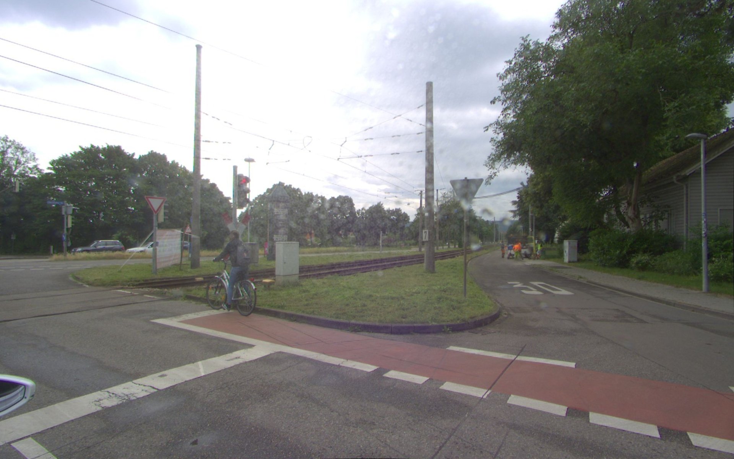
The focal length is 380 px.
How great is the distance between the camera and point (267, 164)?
61.2 ft

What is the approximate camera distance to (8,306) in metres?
8.68

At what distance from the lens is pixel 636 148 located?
18.1 m

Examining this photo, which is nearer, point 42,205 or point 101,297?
point 101,297

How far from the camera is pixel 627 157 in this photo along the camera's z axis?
65.7 ft

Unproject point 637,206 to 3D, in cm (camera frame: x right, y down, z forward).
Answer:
(1429, -152, 1987)

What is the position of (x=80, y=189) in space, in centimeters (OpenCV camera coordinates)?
(-3511, -550, 4595)

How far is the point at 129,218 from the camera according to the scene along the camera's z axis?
48.1 metres

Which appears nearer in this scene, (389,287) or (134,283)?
(389,287)

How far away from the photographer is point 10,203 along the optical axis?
4693 centimetres

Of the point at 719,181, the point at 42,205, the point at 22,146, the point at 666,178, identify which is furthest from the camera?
the point at 22,146

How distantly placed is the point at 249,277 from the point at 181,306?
228 cm

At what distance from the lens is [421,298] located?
909 cm

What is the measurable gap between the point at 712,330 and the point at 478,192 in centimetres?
511

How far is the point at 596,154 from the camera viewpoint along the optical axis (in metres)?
20.0

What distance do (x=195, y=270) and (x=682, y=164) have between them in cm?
2648

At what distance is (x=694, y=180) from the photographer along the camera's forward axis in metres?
18.1

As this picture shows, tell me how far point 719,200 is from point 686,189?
139 cm

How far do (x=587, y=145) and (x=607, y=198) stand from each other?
4462 mm

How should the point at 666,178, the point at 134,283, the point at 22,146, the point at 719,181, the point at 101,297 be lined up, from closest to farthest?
the point at 101,297
the point at 134,283
the point at 719,181
the point at 666,178
the point at 22,146

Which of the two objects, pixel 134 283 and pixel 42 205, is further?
pixel 42 205

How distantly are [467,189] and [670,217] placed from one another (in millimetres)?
17439

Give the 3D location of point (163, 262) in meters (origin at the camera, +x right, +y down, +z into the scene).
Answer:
(-9.68, 1.18, 17.85)
